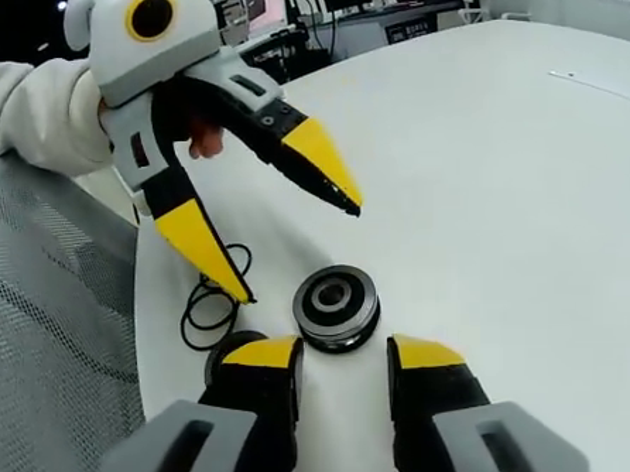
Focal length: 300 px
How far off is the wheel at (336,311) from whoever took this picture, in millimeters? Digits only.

129

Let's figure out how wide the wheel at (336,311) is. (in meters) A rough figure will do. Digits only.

0.04

